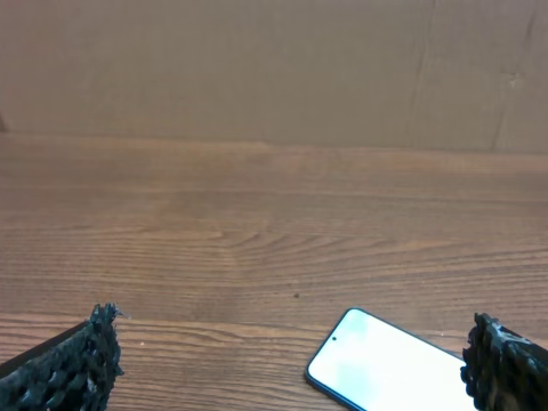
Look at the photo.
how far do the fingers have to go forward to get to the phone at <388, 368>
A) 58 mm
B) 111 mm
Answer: B) 111 mm
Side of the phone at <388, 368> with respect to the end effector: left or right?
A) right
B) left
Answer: A) right
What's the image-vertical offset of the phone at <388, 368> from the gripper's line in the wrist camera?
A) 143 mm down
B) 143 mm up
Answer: A) 143 mm down
